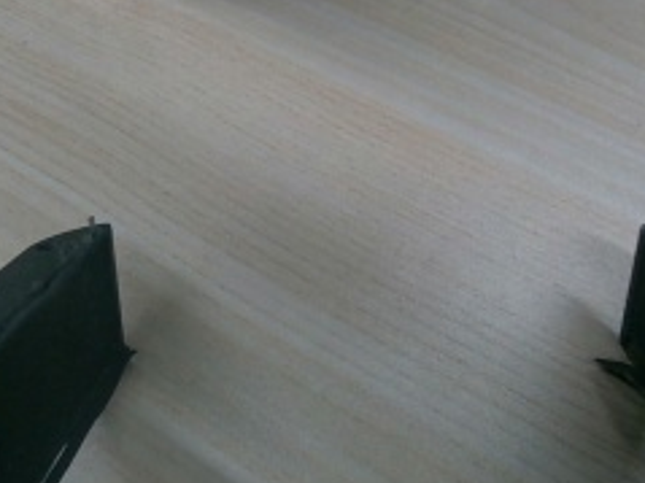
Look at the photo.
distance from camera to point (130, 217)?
Maybe 11 centimetres.
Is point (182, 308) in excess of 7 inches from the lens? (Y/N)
N.
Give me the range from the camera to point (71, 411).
Its depth is about 8 centimetres.
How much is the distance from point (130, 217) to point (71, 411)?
roughly 4 centimetres
